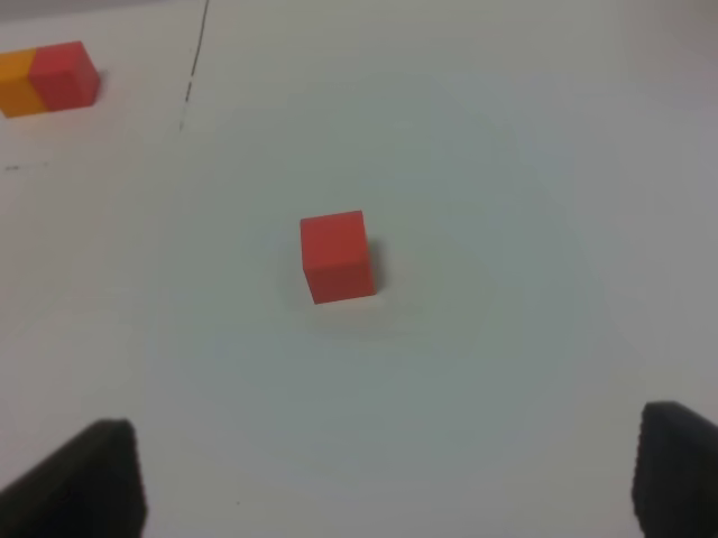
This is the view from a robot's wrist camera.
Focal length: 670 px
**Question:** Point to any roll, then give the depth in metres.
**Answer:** I can't spot any roll.

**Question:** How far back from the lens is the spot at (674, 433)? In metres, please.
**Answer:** ~0.105m.

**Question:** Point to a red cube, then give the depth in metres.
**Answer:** (338, 256), 0.391m

